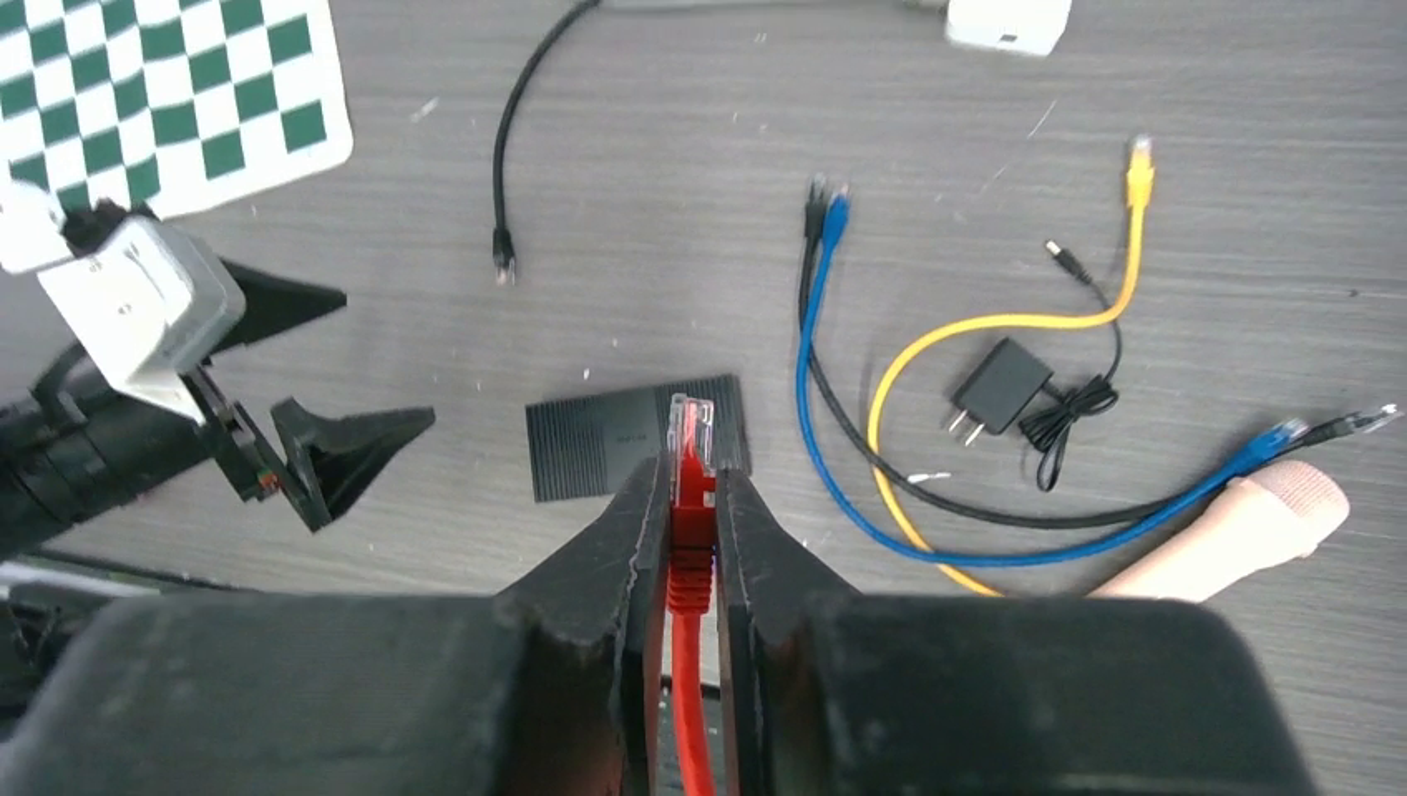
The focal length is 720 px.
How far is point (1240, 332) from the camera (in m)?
0.418
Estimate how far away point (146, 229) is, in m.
0.239
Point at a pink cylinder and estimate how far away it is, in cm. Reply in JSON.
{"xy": [1263, 516], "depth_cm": 38.0}
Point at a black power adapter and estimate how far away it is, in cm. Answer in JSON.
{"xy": [996, 390], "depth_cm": 41.8}
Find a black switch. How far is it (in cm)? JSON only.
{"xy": [606, 445], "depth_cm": 45.7}
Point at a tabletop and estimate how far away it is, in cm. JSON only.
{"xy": [697, 184], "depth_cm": 48.2}
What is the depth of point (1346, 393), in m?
0.407
